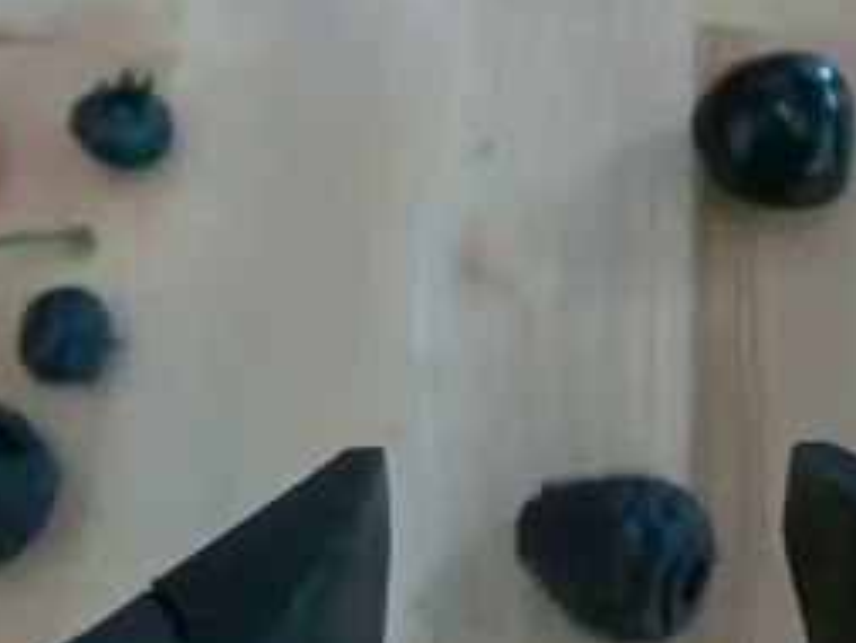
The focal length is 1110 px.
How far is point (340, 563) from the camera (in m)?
0.082
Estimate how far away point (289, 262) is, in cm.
17.3
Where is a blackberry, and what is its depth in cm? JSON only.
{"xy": [617, 556], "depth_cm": 14.4}
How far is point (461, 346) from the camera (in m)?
0.169
